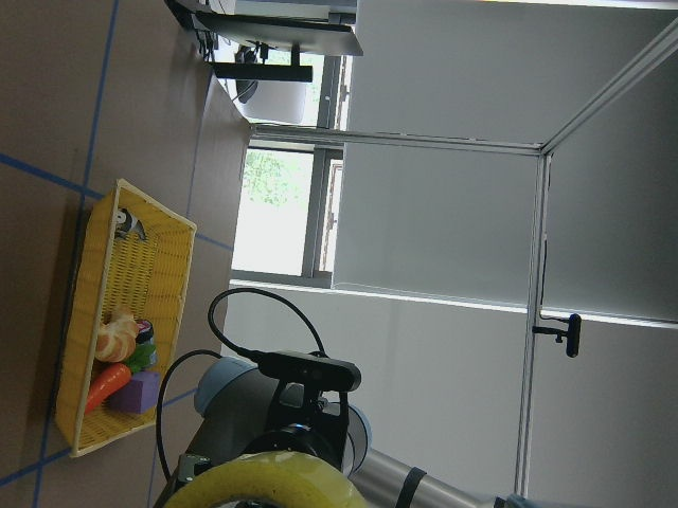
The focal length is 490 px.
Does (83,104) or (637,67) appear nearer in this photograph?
(83,104)

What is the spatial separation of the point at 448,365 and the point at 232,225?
1.541 m

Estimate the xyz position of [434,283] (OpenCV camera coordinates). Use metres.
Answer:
(0.523, 0.148, 2.688)

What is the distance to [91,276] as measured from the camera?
703 millimetres

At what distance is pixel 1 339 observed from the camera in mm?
592

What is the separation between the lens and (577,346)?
1.348 meters

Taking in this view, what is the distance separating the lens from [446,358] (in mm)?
2551

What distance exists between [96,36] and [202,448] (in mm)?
607

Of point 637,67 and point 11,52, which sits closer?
point 11,52

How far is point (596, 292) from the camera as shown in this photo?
8.682ft

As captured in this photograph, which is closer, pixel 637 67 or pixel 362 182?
pixel 637 67

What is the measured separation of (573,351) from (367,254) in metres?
1.485

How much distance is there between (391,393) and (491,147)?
1492mm

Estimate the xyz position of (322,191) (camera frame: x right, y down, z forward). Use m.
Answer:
(-0.100, -0.392, 2.960)

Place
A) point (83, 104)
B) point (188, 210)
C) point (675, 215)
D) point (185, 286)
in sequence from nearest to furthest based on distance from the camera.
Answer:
point (83, 104) < point (185, 286) < point (188, 210) < point (675, 215)

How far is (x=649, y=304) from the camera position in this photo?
2628 mm

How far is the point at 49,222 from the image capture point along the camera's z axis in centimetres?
65.6

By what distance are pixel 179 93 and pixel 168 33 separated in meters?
0.118

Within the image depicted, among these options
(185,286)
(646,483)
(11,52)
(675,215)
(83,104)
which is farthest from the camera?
(675,215)

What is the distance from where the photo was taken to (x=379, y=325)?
2.582 m

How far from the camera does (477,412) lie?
8.273ft

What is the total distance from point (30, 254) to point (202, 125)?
0.620m

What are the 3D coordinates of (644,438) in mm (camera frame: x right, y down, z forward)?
(1545, 926, 2476)
